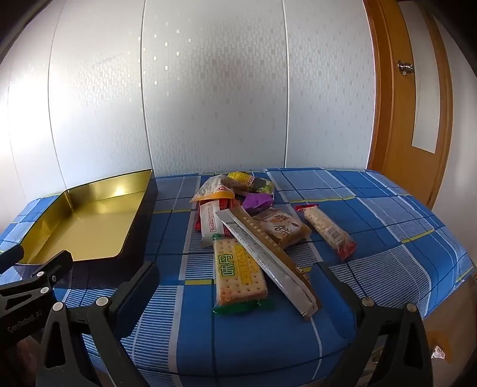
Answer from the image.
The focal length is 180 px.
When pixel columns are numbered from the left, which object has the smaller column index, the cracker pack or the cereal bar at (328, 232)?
the cracker pack

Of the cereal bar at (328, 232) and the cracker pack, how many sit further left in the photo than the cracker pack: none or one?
none

